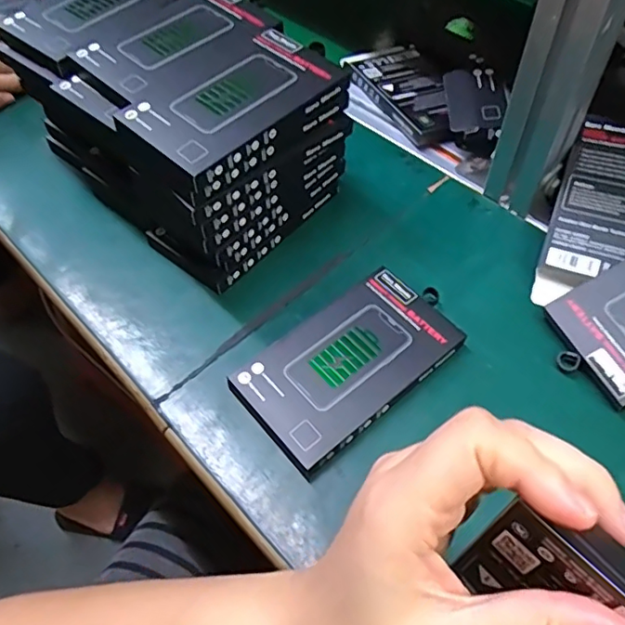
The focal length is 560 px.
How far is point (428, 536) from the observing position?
0.565 ft

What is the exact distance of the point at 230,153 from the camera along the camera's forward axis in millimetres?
323

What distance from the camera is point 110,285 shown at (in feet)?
1.325

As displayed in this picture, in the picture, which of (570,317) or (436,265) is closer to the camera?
(570,317)

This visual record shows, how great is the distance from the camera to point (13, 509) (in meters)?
1.004

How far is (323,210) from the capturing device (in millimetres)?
437

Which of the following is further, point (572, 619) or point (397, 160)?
point (397, 160)

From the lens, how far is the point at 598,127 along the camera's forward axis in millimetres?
404

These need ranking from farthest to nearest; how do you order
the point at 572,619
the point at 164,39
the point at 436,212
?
the point at 436,212 > the point at 164,39 > the point at 572,619

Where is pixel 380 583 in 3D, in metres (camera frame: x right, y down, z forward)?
(0.021, 0.085, 0.176)

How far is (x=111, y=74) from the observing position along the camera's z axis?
1.218ft

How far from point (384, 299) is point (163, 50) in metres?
0.228

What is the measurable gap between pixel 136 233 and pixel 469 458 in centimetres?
34.0

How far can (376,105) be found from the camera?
50.7 cm

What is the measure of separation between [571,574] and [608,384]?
18.9 cm

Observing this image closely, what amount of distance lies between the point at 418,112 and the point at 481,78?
0.059 m

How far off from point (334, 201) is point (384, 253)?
6.5 cm

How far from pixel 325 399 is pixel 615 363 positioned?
0.578 feet

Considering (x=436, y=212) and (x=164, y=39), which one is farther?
(x=436, y=212)

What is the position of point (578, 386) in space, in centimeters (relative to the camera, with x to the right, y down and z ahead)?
(16.6, 4.6, 34.7)

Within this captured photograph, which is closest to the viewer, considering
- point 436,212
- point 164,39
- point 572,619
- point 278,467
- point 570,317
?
point 572,619

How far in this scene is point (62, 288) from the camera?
1.329 feet

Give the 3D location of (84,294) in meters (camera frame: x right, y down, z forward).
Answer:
(-0.163, -0.013, 0.401)
